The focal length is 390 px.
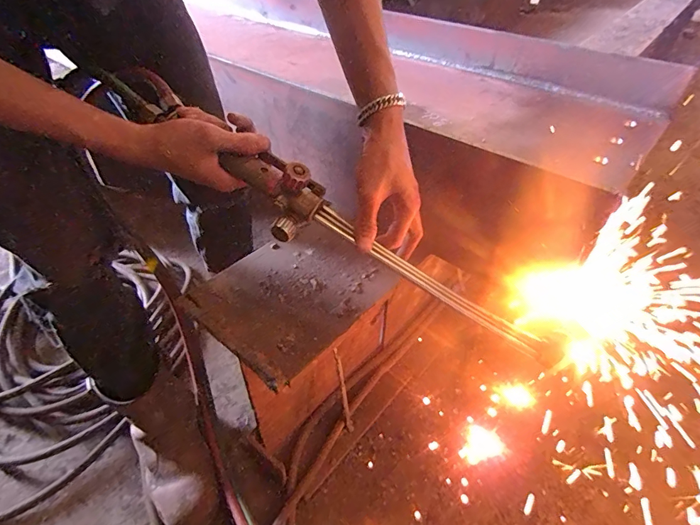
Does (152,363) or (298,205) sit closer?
(298,205)

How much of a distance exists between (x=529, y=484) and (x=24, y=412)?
3.166ft

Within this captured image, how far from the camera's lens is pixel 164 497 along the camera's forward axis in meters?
0.643

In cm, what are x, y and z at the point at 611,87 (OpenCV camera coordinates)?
(49.0, -32.8, 73.8)

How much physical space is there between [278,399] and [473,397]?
1.439 ft

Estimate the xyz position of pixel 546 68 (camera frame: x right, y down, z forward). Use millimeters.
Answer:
(393, -388, 788)

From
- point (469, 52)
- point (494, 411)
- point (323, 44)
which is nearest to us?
point (494, 411)

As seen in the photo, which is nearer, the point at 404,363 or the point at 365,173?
the point at 365,173

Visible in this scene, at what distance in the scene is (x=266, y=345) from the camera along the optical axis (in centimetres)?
45.8

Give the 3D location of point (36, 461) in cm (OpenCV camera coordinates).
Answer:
(-57.2, 36.4, 71.8)

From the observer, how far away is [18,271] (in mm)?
1077

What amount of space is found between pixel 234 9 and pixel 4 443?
1.276 m

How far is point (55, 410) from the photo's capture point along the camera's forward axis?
0.775m

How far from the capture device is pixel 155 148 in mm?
379

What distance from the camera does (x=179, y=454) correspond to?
0.669m

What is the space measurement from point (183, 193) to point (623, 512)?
0.908 metres

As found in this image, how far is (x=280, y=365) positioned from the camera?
438mm

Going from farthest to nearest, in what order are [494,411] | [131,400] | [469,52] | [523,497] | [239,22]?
[239,22], [469,52], [494,411], [523,497], [131,400]

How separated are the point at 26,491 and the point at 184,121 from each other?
0.745 meters

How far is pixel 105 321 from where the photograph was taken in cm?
61.0

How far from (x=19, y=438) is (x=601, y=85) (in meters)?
1.288

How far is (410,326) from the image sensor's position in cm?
94.7

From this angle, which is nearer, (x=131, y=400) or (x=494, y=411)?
(x=131, y=400)
